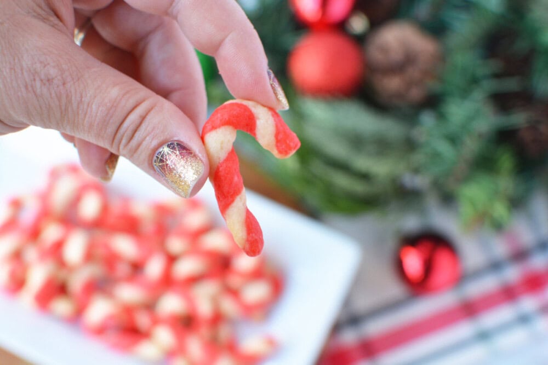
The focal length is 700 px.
To fit around the red ornament ball located at (326, 64), the fingers should spread 4.2 cm.
From the viewpoint of this photo, the pine cone located at (401, 63) is 37.2 cm away.
Relative to the camera, the red and white striped cookie located at (230, 162) sits at a depth of 25.2 cm.
